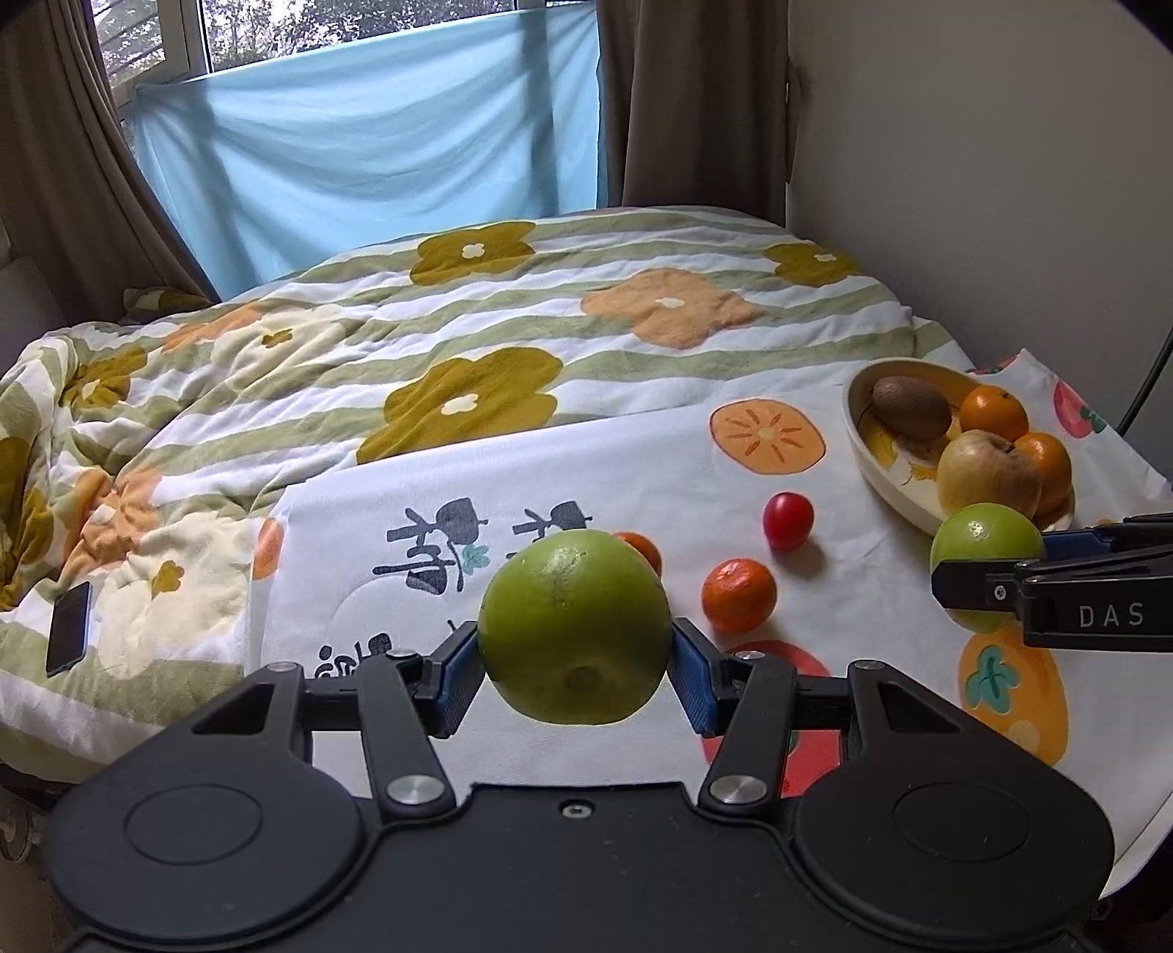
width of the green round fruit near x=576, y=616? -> 0.046 m
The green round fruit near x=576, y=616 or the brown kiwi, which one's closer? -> The green round fruit
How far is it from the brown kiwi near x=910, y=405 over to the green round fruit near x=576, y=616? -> 0.341 m
